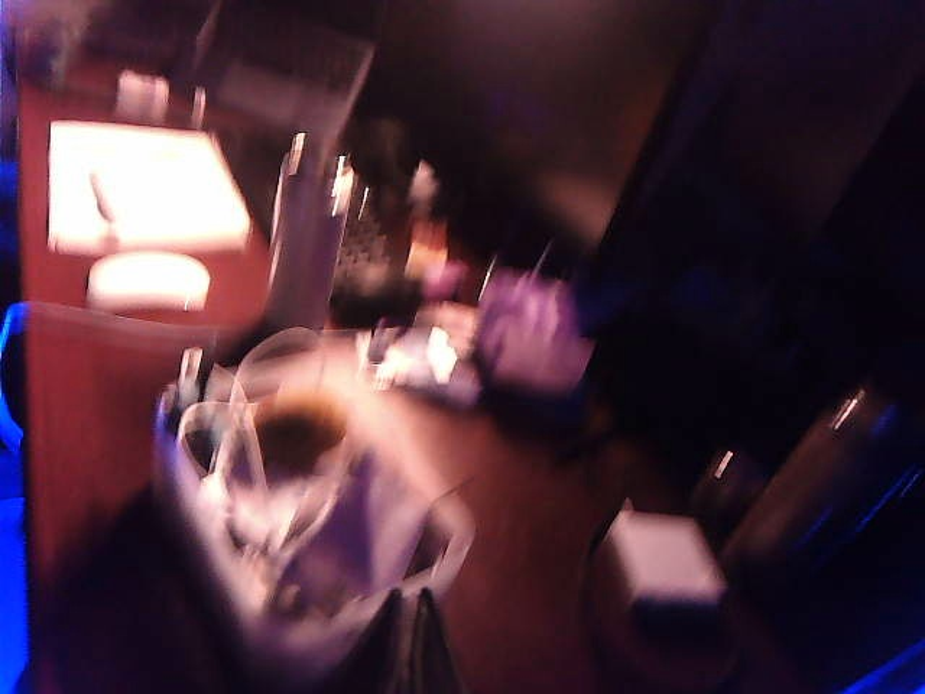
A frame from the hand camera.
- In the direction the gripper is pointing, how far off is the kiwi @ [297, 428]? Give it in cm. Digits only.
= 30.5
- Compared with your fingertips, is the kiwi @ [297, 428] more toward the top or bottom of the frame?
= Top.
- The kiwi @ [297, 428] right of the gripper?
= No.
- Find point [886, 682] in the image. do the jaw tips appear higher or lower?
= Higher.
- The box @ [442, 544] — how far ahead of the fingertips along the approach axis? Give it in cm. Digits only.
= 24.1
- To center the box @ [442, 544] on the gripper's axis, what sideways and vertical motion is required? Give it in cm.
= left by 1.5, then down by 26.0
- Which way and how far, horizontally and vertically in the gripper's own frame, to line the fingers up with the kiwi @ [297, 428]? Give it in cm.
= left by 12.2, then down by 21.6
